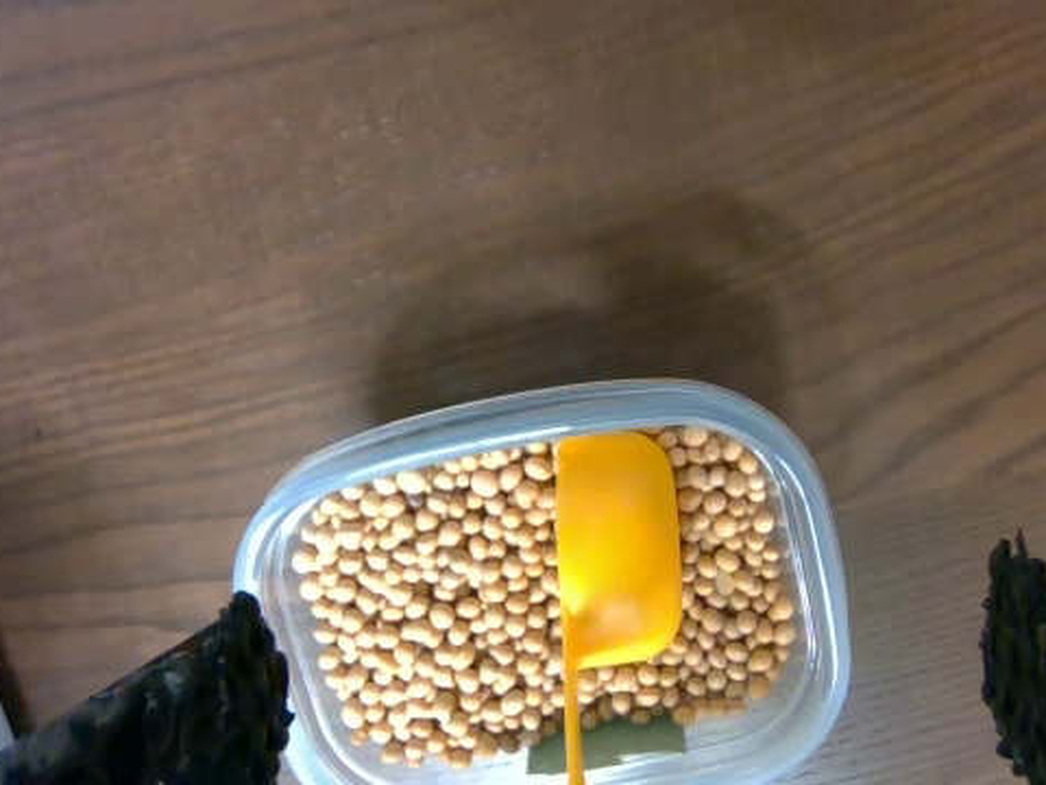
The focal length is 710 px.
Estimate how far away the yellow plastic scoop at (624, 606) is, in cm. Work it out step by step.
True size ~ 3.1 cm
Edge pixels: (564, 609), (681, 604)
Size in pixels = sqrt((681 - 564)**2 + (609 - 604)**2) = 117 px
Depth = focal length * true size / size in pixels = 710 * 3.1 / 117 = 18.8 cm
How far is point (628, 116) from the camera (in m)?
0.235
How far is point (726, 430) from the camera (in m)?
0.184
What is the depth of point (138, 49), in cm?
23.4
